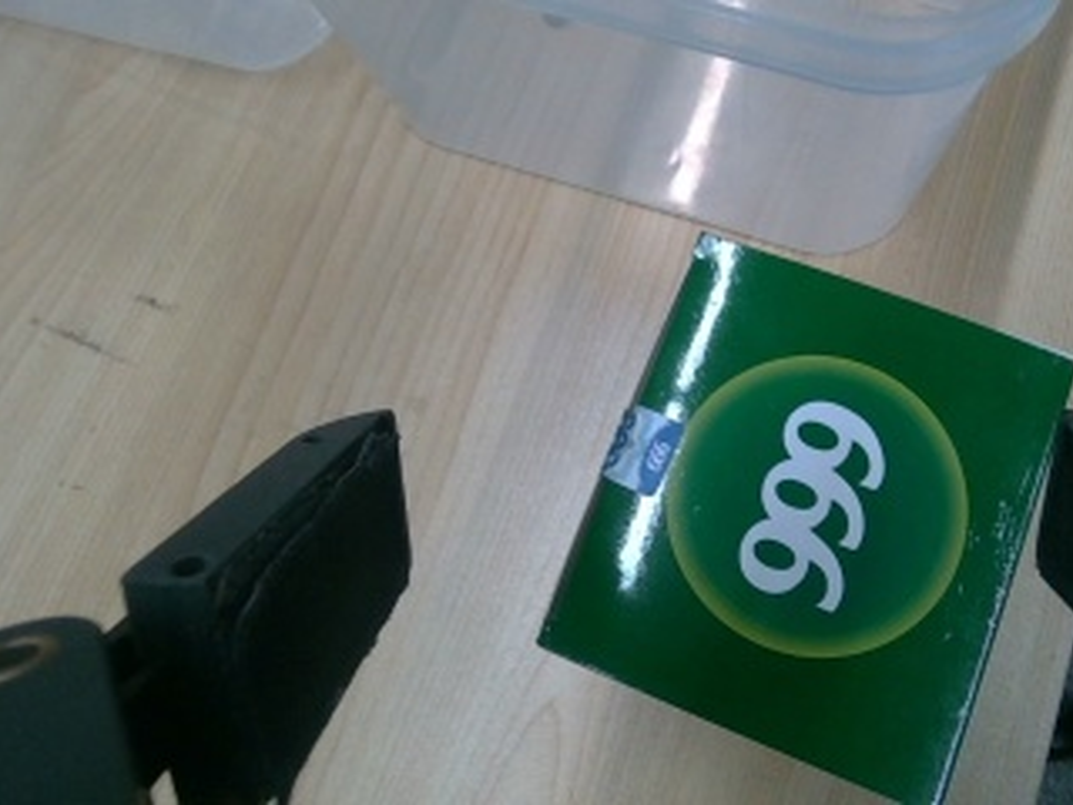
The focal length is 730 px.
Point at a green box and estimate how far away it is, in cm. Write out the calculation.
Location: (796, 548)
Edge pixels: (736, 730), (891, 298)
Apparent size = √((891 − 736)² + (730 − 298)²) = 459 px
Physical size ≈ 8.4 cm
Depth = focal length × physical size ÷ apparent size = 730 × 8.4 ÷ 459 = 13.4 cm
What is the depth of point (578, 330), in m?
0.226
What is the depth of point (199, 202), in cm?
24.7
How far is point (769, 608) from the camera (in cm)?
13.0
